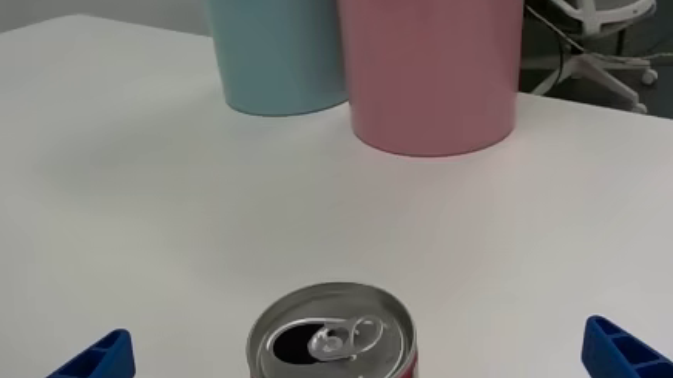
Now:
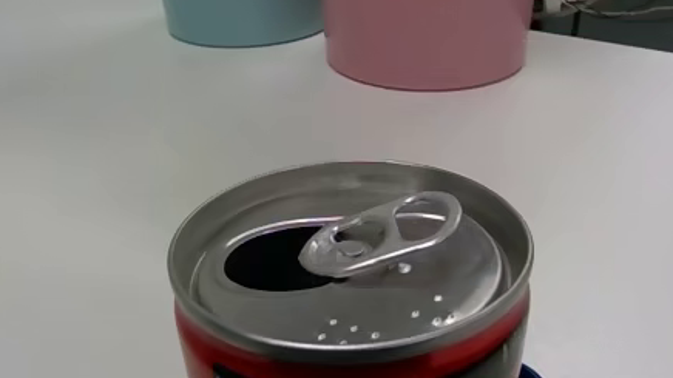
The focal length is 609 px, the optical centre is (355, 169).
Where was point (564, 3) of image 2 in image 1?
[603, 24]
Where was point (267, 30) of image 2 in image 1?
[304, 101]
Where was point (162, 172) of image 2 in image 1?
[223, 230]
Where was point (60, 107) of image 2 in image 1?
[145, 173]
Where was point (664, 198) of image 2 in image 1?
[597, 251]
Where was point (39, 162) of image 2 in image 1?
[133, 222]
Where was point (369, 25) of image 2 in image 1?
[382, 106]
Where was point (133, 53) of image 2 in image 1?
[198, 122]
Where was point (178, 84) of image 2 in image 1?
[233, 152]
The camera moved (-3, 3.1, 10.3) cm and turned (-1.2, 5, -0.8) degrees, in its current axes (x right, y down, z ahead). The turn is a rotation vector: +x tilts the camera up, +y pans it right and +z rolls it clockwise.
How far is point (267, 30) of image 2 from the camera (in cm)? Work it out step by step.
Match in image 1: (304, 101)
Lens distortion: small
Corrected for the turn = (304, 101) rotated by (1.2, -5, 0.8) degrees = (251, 86)
Parallax in y = 86 - 30 = 56 px
Pixels from centre = 86 - 169 = -83 px
Depth = (focal length × move down - pixels from centre × move ahead) / parallax = (609 × 3.1 - (-83) × 10.3) / 56 = (1887.9 - (-854.9)) / 56 = 2742.8 / 56 = 49.0 cm
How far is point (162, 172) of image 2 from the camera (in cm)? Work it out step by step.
Match in image 1: (223, 230)
Lens distortion: small
Corrected for the turn = (223, 230) rotated by (1.2, -5, 0.8) degrees = (166, 216)
Parallax in y = 216 - 172 = 44 px
Pixels from centre = 216 - 169 = 47 px
Depth = (focal length × move down - pixels from centre × move ahead) / parallax = (609 × 3.1 - 47 × 10.3) / 44 = (1887.9 - 484.1) / 44 = 1403.8 / 44 = 31.9 cm
